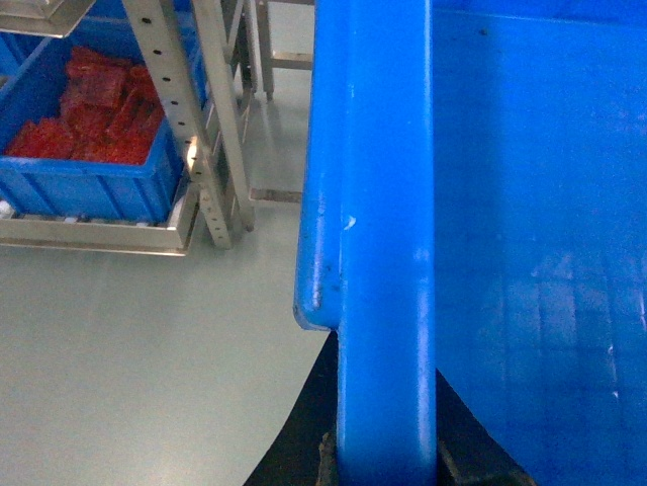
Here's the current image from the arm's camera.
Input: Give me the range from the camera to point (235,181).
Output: 103.1 centimeters
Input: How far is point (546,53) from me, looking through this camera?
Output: 26.7 centimeters
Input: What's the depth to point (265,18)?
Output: 121.9 centimeters
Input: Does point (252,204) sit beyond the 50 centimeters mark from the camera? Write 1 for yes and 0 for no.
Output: 1
